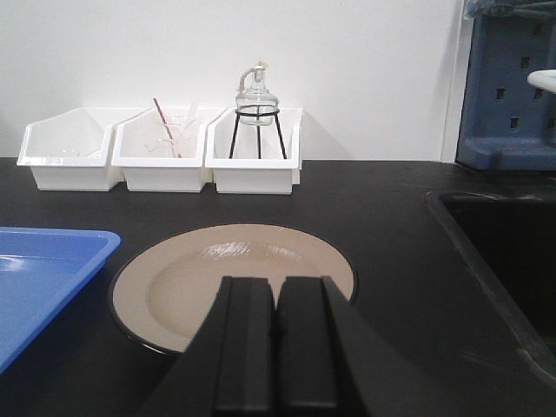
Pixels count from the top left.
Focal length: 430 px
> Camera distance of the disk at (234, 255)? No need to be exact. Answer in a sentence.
In this image, the depth of the disk at (234, 255) is roughly 19 inches.
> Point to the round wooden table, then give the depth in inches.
This photo doesn't show any round wooden table.
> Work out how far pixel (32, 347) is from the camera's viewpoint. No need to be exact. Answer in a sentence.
The distance between the lens and pixel (32, 347) is 15 inches.
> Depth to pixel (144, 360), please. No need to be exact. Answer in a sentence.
Pixel (144, 360) is at a depth of 15 inches.
